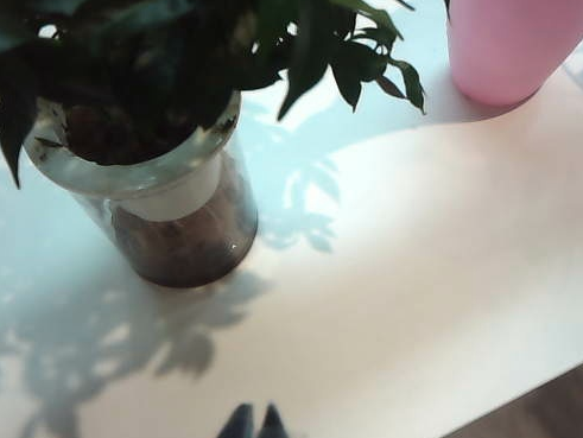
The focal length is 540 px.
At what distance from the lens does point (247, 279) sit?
0.375m

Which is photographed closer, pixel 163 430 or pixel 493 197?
pixel 163 430

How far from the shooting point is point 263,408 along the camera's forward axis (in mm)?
336

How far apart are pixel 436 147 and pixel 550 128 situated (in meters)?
0.091

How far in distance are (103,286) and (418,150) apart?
0.252 meters

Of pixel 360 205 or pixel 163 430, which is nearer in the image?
pixel 163 430

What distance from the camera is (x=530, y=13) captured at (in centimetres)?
31.3

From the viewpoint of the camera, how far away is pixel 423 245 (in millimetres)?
378

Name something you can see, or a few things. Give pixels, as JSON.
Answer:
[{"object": "glass-potted leafy plant", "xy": [158, 103]}]

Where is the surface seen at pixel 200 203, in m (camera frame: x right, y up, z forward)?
(-0.051, 0.009, 0.301)

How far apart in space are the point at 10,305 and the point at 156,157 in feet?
0.638

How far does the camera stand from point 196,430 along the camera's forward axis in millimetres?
333

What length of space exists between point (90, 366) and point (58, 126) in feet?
0.540

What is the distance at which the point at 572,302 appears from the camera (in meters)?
0.352

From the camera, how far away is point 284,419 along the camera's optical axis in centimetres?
33.2

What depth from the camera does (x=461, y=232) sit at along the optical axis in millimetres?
381

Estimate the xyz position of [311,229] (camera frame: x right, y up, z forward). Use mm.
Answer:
(15, -8, 390)
